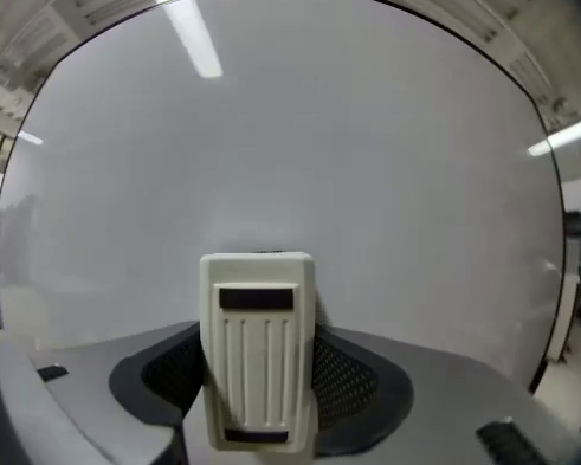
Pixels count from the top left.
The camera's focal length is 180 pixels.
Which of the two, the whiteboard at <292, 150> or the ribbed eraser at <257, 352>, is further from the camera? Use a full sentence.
Between the whiteboard at <292, 150> and the ribbed eraser at <257, 352>, the greater distance from the camera belongs to the whiteboard.
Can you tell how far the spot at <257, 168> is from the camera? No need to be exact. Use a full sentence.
The spot at <257, 168> has a depth from the camera of 111mm.
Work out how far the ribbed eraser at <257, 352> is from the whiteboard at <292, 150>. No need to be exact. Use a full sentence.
The actual distance between the ribbed eraser at <257, 352> and the whiteboard at <292, 150> is close to 119mm.
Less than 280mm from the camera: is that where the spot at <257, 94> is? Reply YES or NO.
YES
